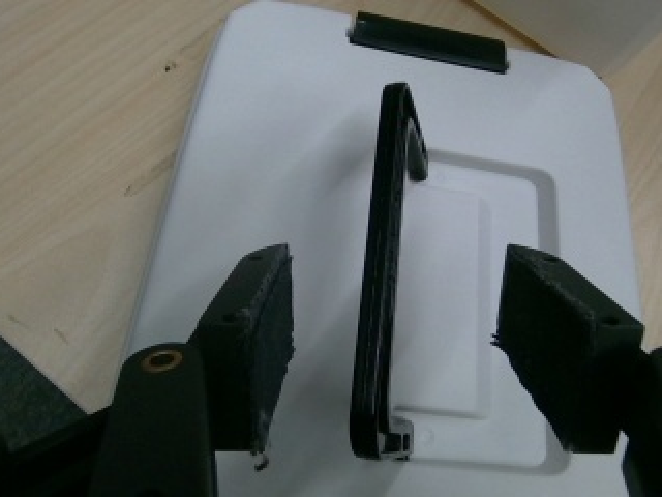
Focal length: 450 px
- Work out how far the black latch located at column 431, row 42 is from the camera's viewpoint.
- 191 mm
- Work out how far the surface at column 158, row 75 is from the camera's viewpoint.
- 203 mm
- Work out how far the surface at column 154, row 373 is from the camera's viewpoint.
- 67 mm
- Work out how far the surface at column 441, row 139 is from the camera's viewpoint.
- 178 mm
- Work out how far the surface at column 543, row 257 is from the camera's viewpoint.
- 93 mm
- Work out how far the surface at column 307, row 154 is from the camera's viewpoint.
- 172 mm
